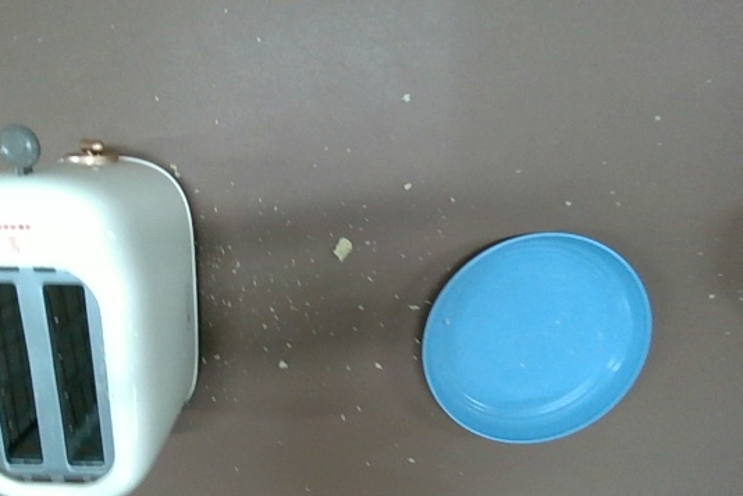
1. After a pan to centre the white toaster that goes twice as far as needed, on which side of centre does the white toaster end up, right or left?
right
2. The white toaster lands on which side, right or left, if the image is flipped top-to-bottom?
left
